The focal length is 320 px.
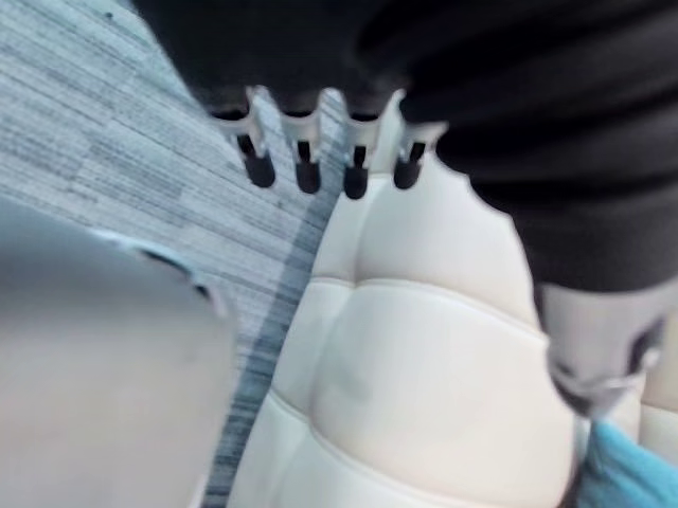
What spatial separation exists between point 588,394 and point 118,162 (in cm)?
57.2

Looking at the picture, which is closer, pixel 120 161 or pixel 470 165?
pixel 470 165

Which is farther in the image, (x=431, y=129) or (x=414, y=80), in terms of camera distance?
(x=431, y=129)

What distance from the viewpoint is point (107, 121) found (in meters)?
0.45

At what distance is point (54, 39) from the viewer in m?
0.42

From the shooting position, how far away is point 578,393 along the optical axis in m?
0.13

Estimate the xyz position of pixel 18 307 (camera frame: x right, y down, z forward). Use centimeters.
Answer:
(-11.2, 1.5, 10.7)

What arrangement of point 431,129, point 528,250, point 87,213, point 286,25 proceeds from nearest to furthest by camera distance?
point 286,25
point 528,250
point 431,129
point 87,213

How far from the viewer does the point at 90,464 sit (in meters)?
0.12

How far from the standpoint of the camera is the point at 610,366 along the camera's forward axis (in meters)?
0.11

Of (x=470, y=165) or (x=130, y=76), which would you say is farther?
(x=130, y=76)

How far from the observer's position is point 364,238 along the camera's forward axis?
40.7 cm

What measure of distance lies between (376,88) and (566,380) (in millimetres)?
129

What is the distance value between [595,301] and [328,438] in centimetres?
31.2

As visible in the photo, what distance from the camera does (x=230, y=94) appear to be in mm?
85

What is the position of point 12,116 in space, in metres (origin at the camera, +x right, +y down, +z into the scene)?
(-0.429, -0.188, 0.397)

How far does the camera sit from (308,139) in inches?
5.06

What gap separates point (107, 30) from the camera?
17.95 inches

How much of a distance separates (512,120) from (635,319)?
7.8 centimetres

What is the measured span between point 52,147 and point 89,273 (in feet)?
1.44

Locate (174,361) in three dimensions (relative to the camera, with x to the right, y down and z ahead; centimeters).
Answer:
(-7.8, 4.4, 14.4)

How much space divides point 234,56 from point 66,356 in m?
0.12

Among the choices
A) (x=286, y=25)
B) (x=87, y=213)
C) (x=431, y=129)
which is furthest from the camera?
(x=87, y=213)
